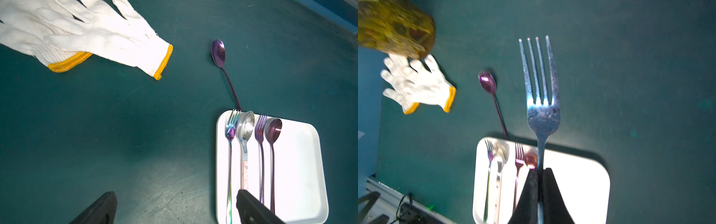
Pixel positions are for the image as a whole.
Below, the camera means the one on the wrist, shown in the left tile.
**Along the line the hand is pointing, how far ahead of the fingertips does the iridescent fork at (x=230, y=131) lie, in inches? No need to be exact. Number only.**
6

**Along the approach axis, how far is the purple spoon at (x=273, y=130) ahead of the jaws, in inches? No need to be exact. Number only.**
7

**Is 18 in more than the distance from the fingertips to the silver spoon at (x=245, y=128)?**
Yes

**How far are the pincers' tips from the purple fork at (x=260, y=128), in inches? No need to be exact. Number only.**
10

